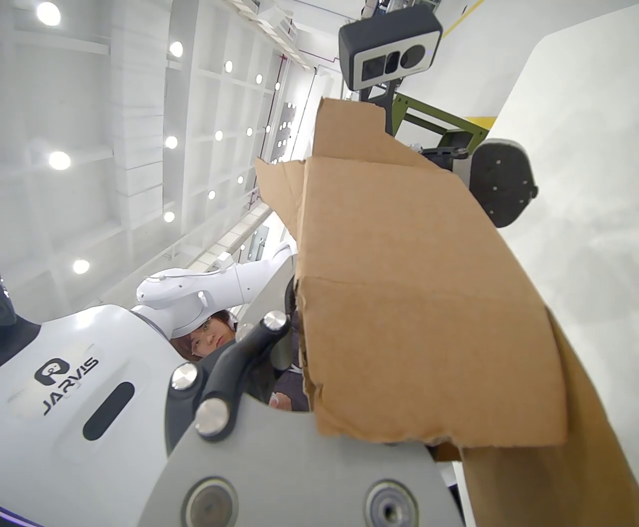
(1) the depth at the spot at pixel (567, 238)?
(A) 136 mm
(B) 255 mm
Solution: (B)
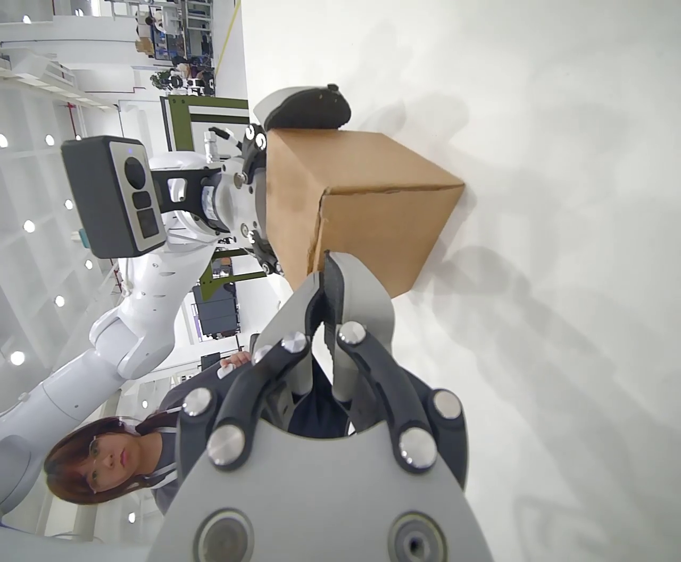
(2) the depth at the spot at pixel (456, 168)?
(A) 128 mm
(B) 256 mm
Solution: (A)
